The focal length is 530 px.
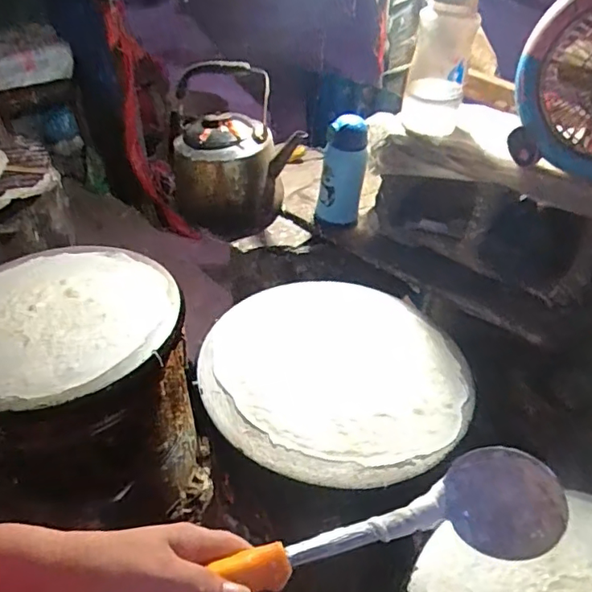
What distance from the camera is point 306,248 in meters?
1.018

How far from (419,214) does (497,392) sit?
32.7 centimetres

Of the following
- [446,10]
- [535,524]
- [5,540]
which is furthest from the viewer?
[446,10]

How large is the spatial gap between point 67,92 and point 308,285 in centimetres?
204.9

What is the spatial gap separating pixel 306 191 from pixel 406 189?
25.8cm

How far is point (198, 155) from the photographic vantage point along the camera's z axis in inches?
37.62

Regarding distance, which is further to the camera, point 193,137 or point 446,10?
point 193,137

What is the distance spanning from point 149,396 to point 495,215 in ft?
2.047

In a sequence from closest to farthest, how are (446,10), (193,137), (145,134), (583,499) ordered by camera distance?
(583,499) < (446,10) < (193,137) < (145,134)

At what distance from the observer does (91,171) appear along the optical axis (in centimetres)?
272.7

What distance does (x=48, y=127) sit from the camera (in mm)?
2615

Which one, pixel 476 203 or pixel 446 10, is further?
pixel 476 203

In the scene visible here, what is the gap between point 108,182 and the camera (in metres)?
2.744

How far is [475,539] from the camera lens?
45.3cm

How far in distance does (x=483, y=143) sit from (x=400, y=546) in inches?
27.81

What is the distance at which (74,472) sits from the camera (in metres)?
0.821

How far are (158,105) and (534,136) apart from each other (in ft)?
5.877

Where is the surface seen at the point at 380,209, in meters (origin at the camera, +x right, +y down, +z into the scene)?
(0.153, -0.157, 0.971)

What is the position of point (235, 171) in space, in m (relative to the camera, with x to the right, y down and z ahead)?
(-0.108, -0.222, 0.953)

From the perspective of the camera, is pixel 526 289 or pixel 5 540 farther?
pixel 526 289

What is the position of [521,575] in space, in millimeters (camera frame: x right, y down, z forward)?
(223, 277, 529)

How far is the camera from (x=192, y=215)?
3.380ft

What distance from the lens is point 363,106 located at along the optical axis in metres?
1.293
